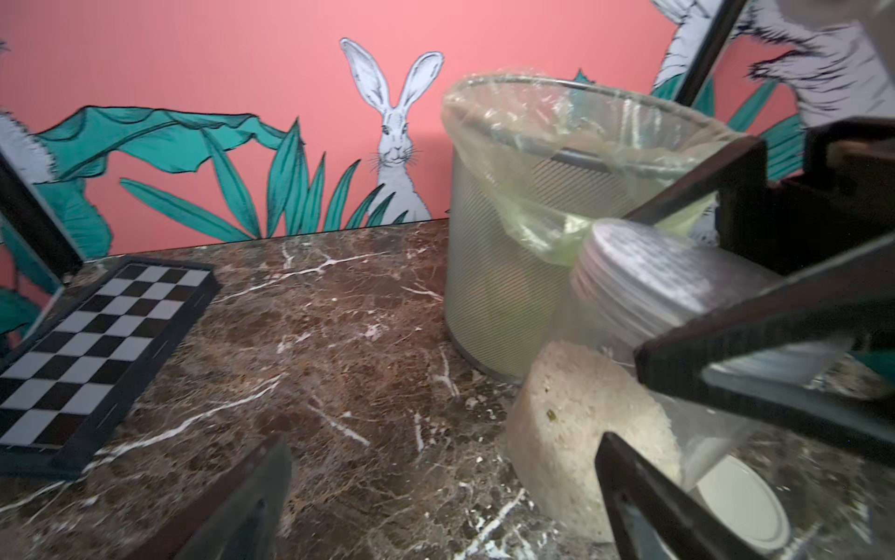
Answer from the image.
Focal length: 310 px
Report the distance the off-white moldy rice at <579, 399> lies ahead of the fingertips along the gripper's heading.
The forward offset of the off-white moldy rice at <579, 399> from the gripper's fingertips along the gripper's axis is 4.2 cm.
Report the distance the tall jar at <644, 281> lies ahead of the fingertips along the gripper's heading.
The forward offset of the tall jar at <644, 281> from the gripper's fingertips along the gripper's axis is 2.4 cm.
Would you say the tall jar at <644, 281> is left or right of the gripper?
To grasp the tall jar at <644, 281>, the jaws have to slide right.
Vertical offset of the tall jar at <644, 281> w.r.t. gripper axis, gripper frame.
The TCP, moving up or down in the tool frame to center on the tall jar at <644, 281>, needs to go 4.1 cm up.
